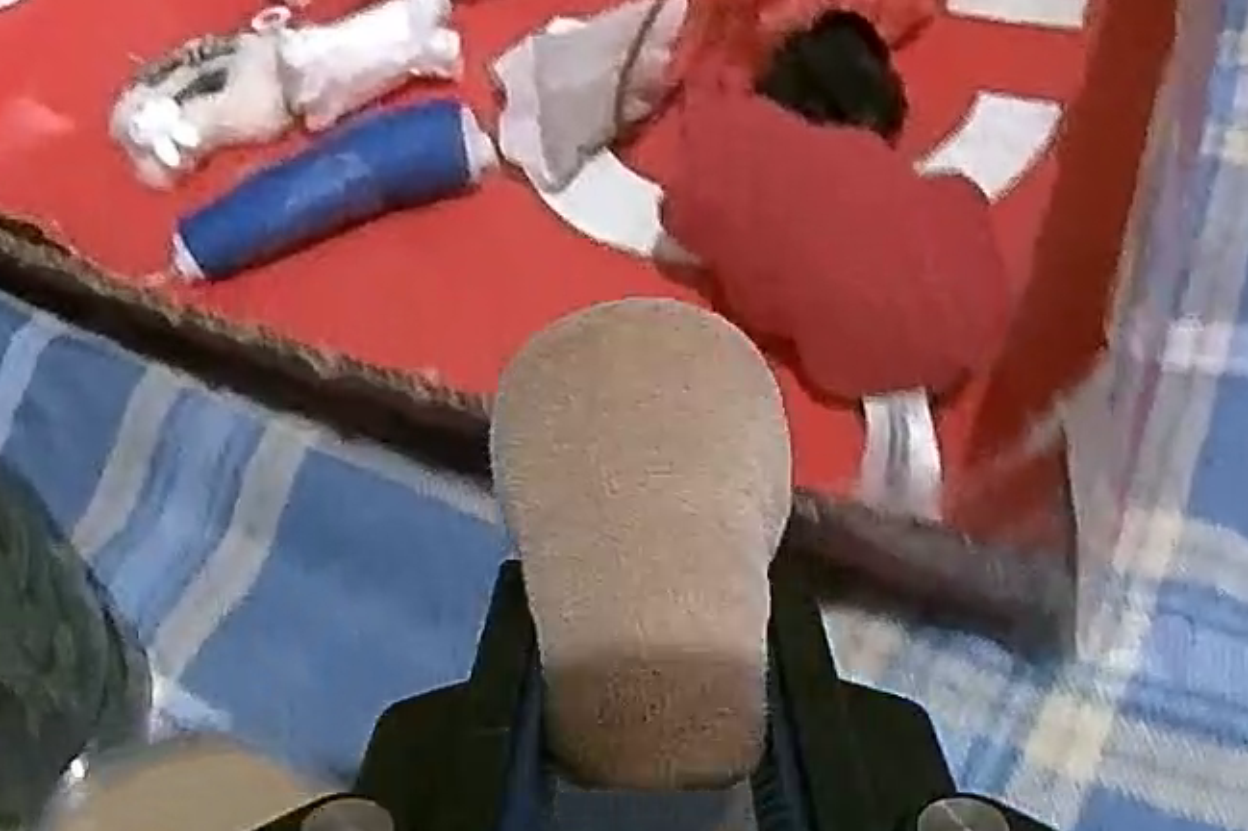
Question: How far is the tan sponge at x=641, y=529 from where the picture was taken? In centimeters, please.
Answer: It's 10.1 cm away.

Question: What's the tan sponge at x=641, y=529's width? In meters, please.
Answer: The tan sponge at x=641, y=529: about 0.024 m.

